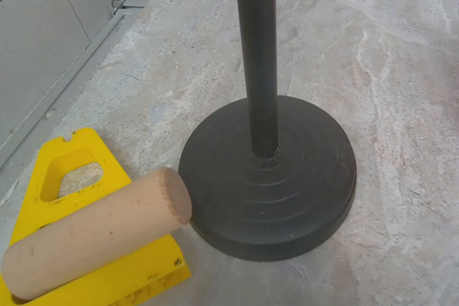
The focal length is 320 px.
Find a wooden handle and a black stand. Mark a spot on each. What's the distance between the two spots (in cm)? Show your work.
Wooden handle: at (97, 233), depth ≈ 14.9 cm
Black stand: at (277, 208), depth ≈ 17.4 cm
Offset across the image ≈ 8.3 cm
Depth offset = 17.4 − 14.9 = 2.5 cm
Total distance = √(offset across the image² + depth offset²) = √(8.3² + 2.5²) = 8.7 cm
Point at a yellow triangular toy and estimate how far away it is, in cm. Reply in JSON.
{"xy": [77, 299], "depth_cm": 15.1}
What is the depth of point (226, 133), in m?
0.205
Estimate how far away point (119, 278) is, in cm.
15.6
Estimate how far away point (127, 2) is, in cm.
39.4
